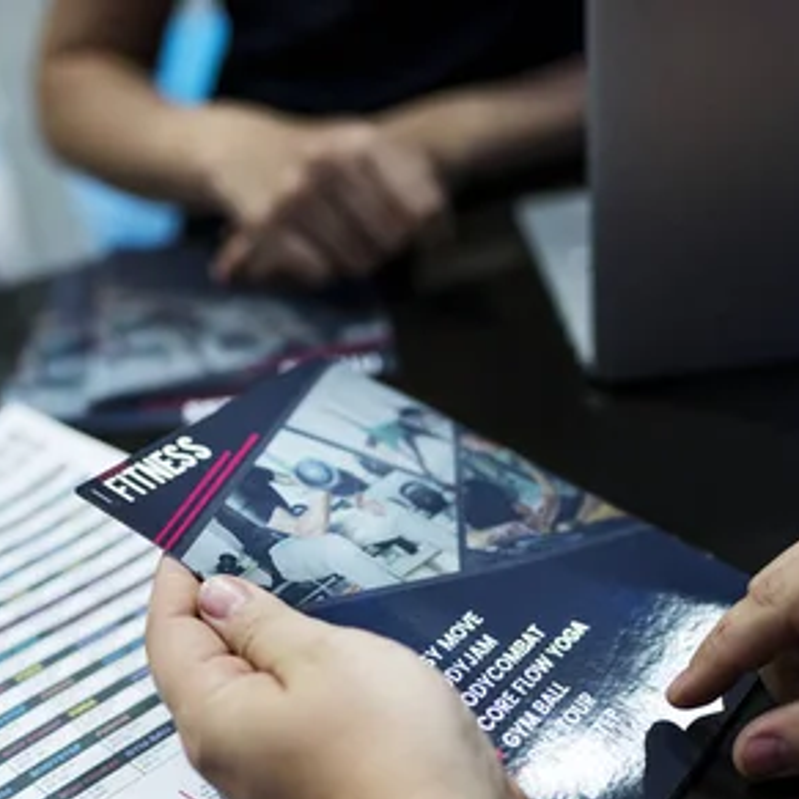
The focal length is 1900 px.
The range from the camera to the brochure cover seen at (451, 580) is 593 millimeters.
